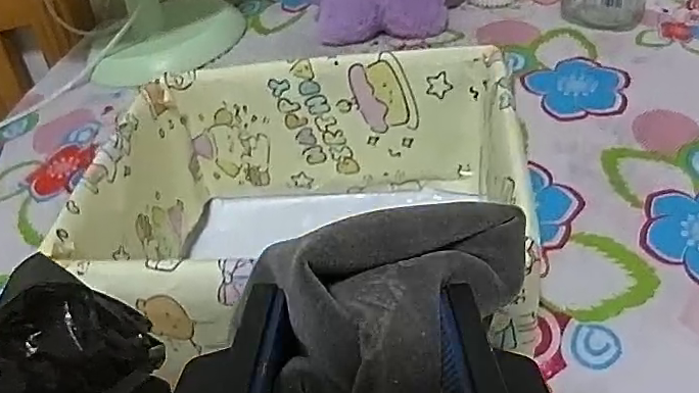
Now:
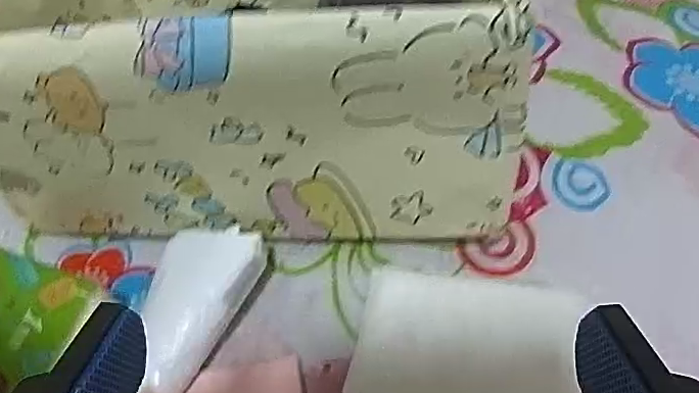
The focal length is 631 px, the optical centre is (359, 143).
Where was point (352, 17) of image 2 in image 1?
hidden
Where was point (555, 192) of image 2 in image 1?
[573, 355]
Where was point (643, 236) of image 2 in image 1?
[648, 390]
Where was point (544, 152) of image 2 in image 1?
[564, 317]
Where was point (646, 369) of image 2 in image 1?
on the gripper
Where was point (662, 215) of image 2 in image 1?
[667, 369]
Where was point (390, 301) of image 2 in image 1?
out of view
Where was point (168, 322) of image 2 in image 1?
out of view
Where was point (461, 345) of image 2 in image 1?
out of view
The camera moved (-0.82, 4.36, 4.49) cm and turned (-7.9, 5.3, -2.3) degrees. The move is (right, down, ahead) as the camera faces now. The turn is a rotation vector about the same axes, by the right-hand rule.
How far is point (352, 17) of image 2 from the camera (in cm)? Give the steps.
In image 1: hidden, so can't triangulate
Depth by eye ≈ 16.3 cm
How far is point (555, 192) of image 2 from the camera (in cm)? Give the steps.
In image 1: (573, 355)
Lens distortion: too large to triangulate
Depth by eye ≈ 24.4 cm
